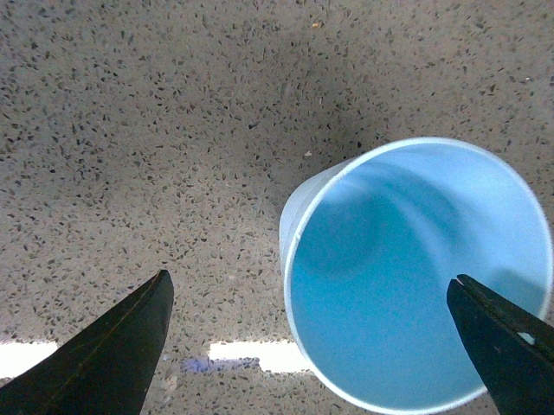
> What is the distance between the camera and the point at 177,38 in mm? Roughly is fine.
In this image, the depth of the point at 177,38 is roughly 154mm.
> Would you say the point at 318,254 sits under 80mm away from the camera? Answer yes or no.
No.
> How far into the scene is the point at 516,300, counting from the camera in mm? Roughly is fine.
From where the picture was taken, the point at 516,300 is about 102mm away.
